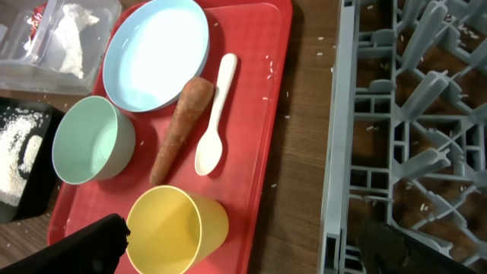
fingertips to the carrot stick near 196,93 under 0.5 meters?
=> Yes.
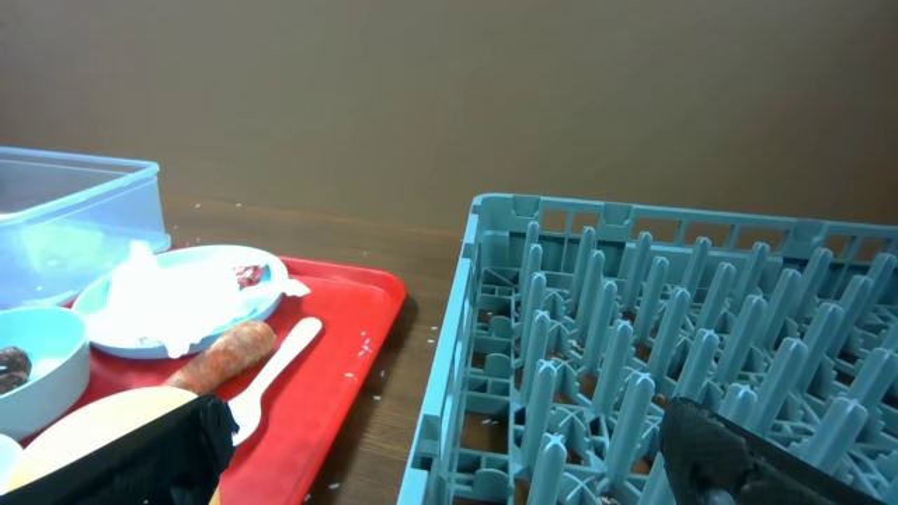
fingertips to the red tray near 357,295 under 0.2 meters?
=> No.
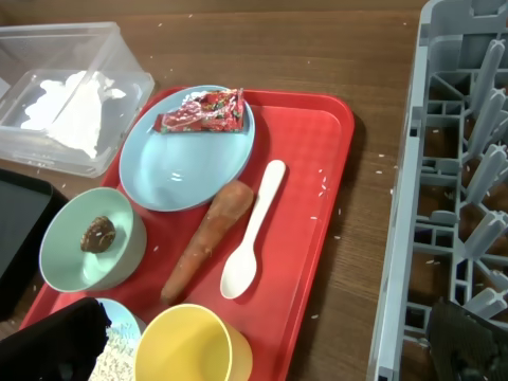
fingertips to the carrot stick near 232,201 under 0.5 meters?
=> Yes.
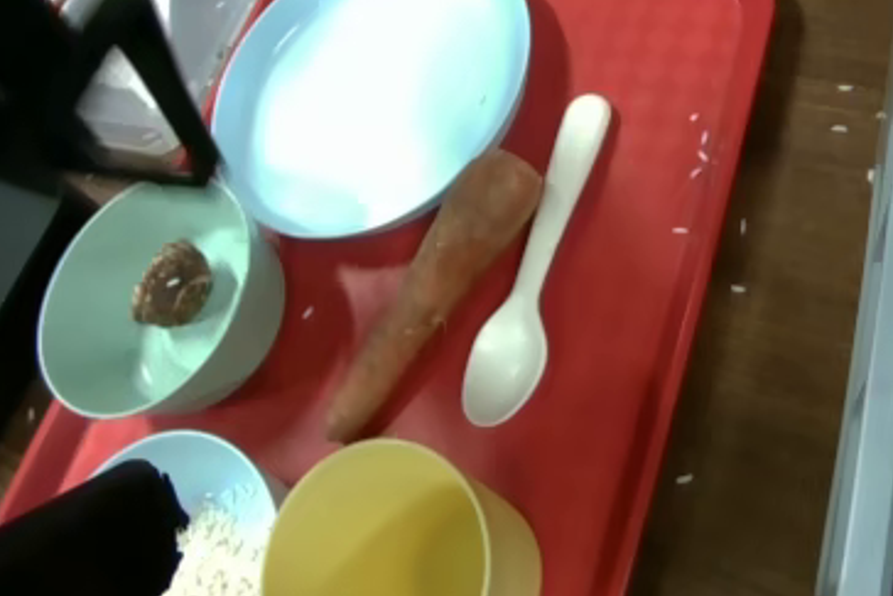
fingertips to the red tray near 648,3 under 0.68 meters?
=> Yes.
